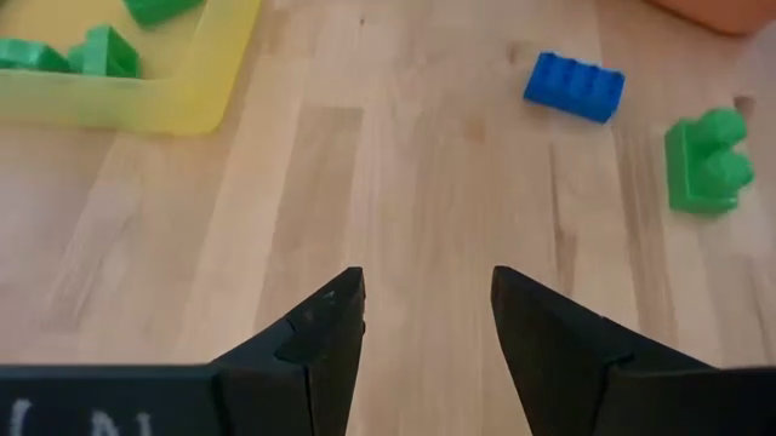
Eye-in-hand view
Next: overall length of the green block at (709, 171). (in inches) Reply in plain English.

I'd say 2.5 inches.

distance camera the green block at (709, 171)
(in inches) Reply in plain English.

Close to 9.4 inches.

